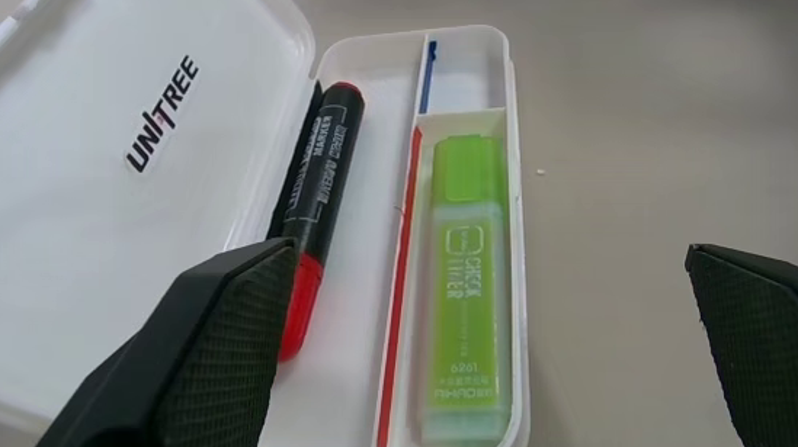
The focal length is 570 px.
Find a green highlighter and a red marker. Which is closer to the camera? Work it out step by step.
Green highlighter: at (464, 414), depth ≈ 14.9 cm
Red marker: at (313, 211), depth ≈ 19.0 cm
Depths: 14.9 < 19.0
Closer: green highlighter
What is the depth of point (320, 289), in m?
0.194
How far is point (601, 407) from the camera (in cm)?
15.6
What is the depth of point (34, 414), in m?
0.113
